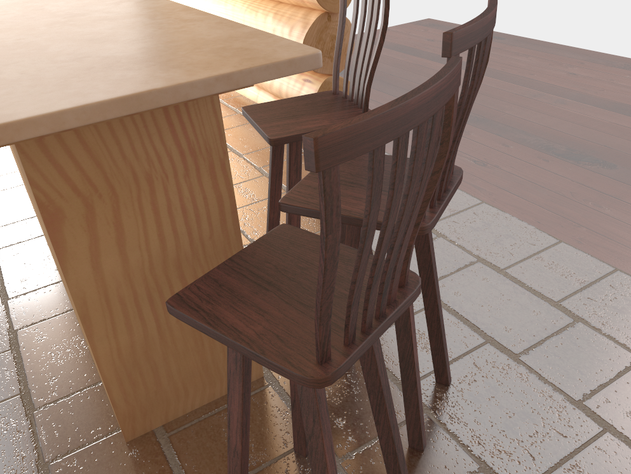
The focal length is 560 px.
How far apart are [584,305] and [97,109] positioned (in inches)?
82.6

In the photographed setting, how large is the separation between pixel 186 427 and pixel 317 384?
116 cm

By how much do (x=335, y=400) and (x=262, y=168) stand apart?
2.07 metres

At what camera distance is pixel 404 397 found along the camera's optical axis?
1766mm

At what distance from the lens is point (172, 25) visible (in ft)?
5.50

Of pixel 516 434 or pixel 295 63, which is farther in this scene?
pixel 516 434

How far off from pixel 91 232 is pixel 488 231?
204 cm

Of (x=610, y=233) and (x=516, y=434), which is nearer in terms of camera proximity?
(x=516, y=434)

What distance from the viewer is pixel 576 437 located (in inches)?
72.5

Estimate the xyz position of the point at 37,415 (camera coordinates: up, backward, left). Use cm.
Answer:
(-66, -207, 103)

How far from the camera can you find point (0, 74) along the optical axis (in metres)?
1.32

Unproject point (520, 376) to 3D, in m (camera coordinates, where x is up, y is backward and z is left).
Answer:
(-0.51, -2.08, -0.75)

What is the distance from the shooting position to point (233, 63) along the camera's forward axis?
1.26 m

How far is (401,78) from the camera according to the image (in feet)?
17.2

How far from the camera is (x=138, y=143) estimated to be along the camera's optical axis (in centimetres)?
152

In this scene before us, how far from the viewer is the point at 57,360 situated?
2315mm

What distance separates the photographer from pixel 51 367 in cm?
228

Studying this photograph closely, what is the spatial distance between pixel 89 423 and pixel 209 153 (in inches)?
43.8

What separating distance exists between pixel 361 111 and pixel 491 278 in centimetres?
103

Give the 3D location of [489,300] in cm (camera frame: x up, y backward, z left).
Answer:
(-28, -246, -76)

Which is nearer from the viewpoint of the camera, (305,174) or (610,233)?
(610,233)

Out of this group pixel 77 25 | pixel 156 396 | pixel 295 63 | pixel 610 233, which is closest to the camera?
pixel 295 63

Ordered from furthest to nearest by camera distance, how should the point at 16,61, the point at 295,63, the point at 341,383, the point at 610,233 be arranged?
the point at 610,233
the point at 341,383
the point at 16,61
the point at 295,63
